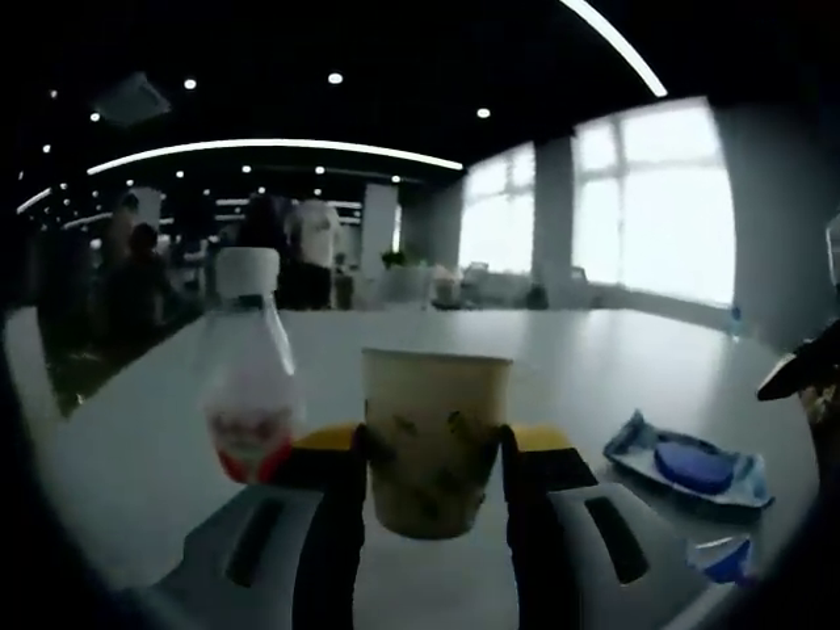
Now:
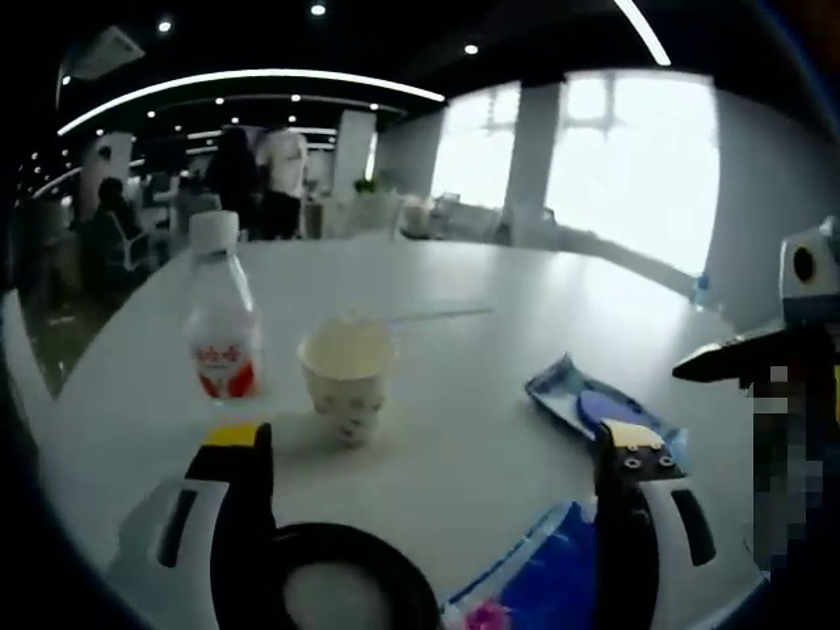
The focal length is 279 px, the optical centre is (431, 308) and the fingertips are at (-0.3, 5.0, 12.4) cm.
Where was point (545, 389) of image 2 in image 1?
[623, 449]
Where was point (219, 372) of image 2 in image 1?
[247, 450]
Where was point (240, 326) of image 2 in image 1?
[277, 394]
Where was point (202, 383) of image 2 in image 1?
[223, 463]
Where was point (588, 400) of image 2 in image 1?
[665, 453]
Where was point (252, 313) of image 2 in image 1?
[292, 378]
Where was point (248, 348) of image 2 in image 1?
[286, 424]
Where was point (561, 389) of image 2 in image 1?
[636, 446]
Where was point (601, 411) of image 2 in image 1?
[678, 461]
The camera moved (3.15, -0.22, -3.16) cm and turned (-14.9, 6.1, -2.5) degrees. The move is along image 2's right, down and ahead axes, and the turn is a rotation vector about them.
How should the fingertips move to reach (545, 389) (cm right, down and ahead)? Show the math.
In image 1: (623, 449)
Lens distortion: too large to triangulate
Depth by eye: about 28.6 cm
Right of the camera: about 12.9 cm
Down from the camera: about 9.1 cm
Offset = (right, down, depth) - fingertips = (12.9, 9.1, 28.6) - (-0.3, 5.0, 12.4) = (13.2, 4.1, 16.2) cm
If I closed now, would that point be between the fingertips? no
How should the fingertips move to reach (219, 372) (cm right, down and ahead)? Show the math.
In image 1: (247, 450)
Lens distortion: too large to triangulate
Depth by eye: about 13.0 cm
Right of the camera: about -12.8 cm
Down from the camera: about 3.8 cm
Offset = (right, down, depth) - fingertips = (-12.8, 3.8, 13.0) - (-0.3, 5.0, 12.4) = (-12.5, -1.2, 0.6) cm
If I closed now, would that point be between the fingertips? no
